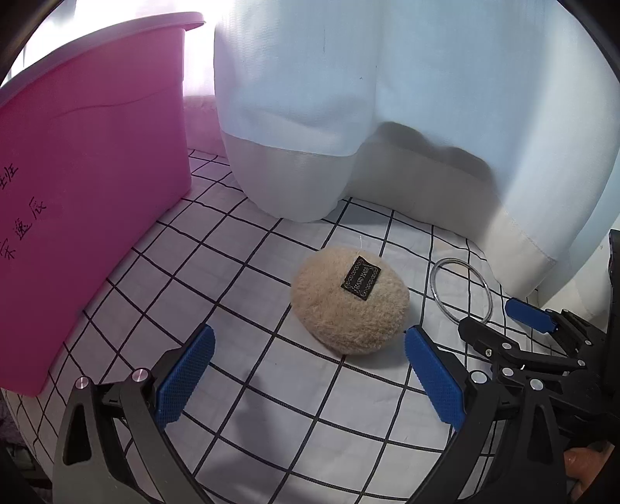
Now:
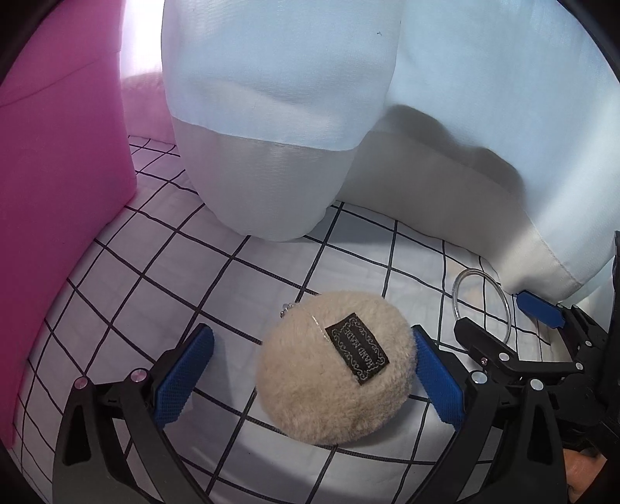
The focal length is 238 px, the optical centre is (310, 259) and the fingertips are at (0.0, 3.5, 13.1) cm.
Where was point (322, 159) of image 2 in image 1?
[332, 163]
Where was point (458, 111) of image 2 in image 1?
[431, 122]
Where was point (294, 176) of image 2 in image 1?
[314, 174]
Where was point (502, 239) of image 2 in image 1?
[482, 222]
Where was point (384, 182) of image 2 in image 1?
[381, 180]
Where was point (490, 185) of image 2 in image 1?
[464, 177]
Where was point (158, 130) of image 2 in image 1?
[202, 142]
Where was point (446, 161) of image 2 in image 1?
[427, 160]
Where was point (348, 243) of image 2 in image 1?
[355, 224]
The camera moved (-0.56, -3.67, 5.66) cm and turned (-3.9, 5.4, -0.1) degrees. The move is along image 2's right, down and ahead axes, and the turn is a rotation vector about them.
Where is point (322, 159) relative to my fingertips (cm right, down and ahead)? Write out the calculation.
Match in image 1: (332, 163)
Lens distortion: too large to triangulate
Estimated depth ≈ 11.6 cm
Right of the camera ≈ 0.6 cm
Down from the camera ≈ -5.1 cm
From the fingertips = (right, down, depth) − fingertips = (0.6, -5.1, 11.6) − (0.0, 3.5, 13.1) = (0.6, -8.6, -1.5) cm
Would the fingertips close on that exact spot? no
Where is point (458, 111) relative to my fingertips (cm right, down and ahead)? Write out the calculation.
Match in image 1: (431, 122)
Lens distortion: too large to triangulate
Estimated depth ≈ 11.5 cm
Right of the camera ≈ 10.1 cm
Down from the camera ≈ -10.1 cm
From the fingertips = (right, down, depth) − fingertips = (10.1, -10.1, 11.5) − (0.0, 3.5, 13.1) = (10.1, -13.6, -1.6) cm
Would the fingertips close on that exact spot? no
